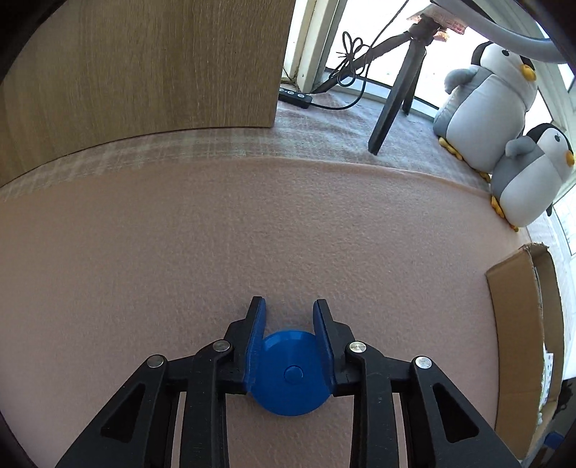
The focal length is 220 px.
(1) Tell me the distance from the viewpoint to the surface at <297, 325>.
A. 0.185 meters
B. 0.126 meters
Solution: B. 0.126 meters
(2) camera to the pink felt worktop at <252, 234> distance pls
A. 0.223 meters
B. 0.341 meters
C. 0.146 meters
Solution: C. 0.146 meters
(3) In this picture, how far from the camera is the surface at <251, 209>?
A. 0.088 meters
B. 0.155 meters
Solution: B. 0.155 meters
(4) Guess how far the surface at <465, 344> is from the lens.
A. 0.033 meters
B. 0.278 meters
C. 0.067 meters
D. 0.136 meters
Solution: D. 0.136 meters
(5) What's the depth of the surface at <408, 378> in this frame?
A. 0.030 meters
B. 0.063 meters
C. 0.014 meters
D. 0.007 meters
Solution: B. 0.063 meters
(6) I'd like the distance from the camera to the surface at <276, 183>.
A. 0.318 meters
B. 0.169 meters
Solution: B. 0.169 meters
